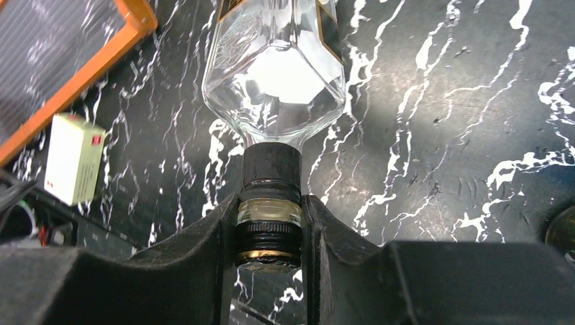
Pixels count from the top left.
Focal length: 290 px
The point at (149, 110) appears at a camera distance of 37.3 centimetres.
Seen from the camera, the point at (386, 87) lies at a depth of 27.5 centimetres.
The point at (406, 232) appears at a camera distance of 29.1 centimetres.
